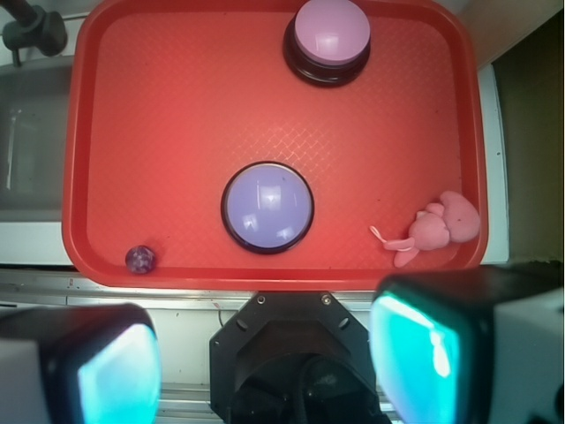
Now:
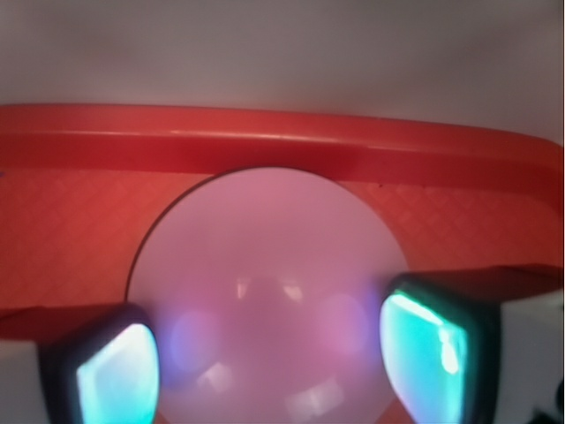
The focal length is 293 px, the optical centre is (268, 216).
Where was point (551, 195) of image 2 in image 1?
[429, 20]
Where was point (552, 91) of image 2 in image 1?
out of view
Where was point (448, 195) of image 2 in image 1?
[387, 19]
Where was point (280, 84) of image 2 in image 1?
out of view
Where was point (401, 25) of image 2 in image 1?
out of view
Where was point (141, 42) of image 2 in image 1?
out of view
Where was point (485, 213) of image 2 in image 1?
[402, 26]
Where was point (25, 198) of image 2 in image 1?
[237, 20]
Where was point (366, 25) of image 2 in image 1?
out of view
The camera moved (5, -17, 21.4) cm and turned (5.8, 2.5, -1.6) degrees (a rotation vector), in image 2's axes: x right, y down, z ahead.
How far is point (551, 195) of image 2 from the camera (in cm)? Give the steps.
In image 1: (429, 20)
Lens distortion: too large to triangulate
Depth by eye ≈ 11.0 cm
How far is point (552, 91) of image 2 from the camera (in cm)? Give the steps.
In image 1: out of view, so can't triangulate
Depth by eye ≈ 7.6 cm
